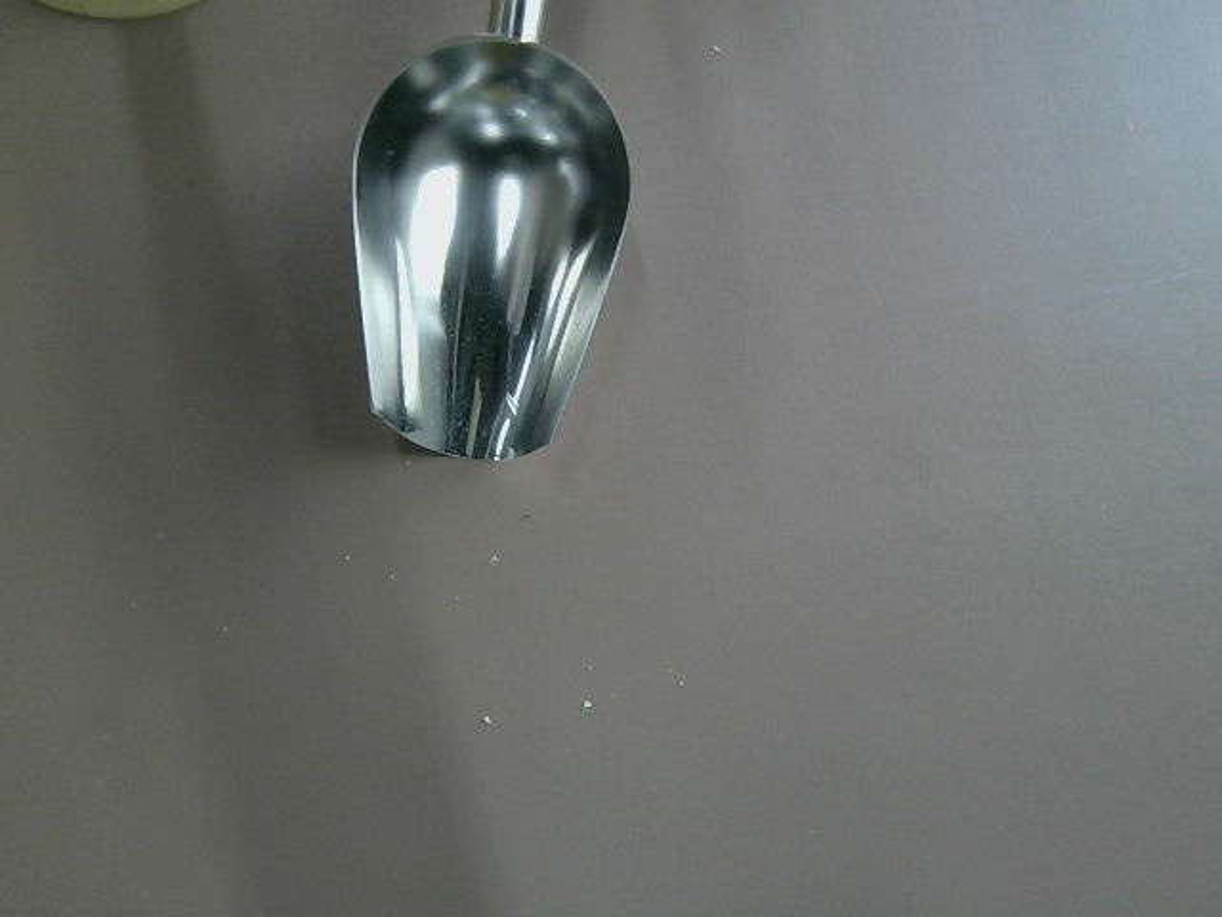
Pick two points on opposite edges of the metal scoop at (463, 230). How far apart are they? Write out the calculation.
Physical size ~ 9.4 cm
Edge pixels: (356, 230), (621, 230)
Size in pixels = 621 - 356 = 265 px
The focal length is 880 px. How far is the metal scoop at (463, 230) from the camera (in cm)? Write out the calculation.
Depth = focal length * physical size / size in pixels = 880 * 9.4 / 265 = 31.2 cm
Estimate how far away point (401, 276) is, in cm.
31.8
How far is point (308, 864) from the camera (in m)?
0.345
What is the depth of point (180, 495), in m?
0.343
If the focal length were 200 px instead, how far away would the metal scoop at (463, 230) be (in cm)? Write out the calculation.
Depth = focal length * physical size / size in pixels = 200 * 9.4 / 265 = 7.1 cm
